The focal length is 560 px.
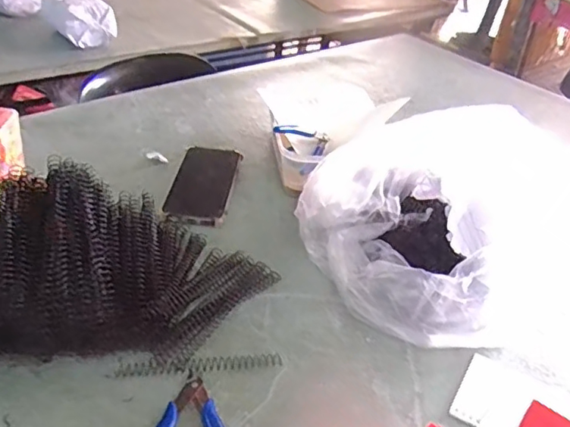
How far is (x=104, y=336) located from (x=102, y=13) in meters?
1.259

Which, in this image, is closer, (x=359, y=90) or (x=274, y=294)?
(x=274, y=294)

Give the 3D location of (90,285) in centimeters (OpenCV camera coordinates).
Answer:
(-16.8, 6.2, 48.2)

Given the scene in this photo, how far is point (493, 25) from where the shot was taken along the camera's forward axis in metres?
2.393

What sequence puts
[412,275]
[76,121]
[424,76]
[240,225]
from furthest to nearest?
[424,76], [76,121], [240,225], [412,275]

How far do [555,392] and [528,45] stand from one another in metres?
2.009

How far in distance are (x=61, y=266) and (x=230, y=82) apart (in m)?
0.679

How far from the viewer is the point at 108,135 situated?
0.872 metres

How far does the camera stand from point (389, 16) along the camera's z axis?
215.8 cm

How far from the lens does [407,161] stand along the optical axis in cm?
65.6

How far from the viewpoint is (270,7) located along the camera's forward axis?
7.418 feet

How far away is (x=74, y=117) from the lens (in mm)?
905

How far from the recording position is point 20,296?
46.7 cm

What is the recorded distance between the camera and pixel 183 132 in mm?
887

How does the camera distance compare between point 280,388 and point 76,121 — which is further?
point 76,121

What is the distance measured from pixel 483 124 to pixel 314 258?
0.238 meters

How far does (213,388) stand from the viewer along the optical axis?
49.4cm

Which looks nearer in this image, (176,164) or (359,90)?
(176,164)

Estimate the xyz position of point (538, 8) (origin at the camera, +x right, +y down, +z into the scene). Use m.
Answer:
(0.962, -0.778, 2.123)

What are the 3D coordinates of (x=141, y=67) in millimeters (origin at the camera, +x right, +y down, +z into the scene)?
(-344, -349, 1338)

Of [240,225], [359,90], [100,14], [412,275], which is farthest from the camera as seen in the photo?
[100,14]

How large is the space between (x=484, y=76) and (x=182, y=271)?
950 mm

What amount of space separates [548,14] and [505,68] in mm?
276
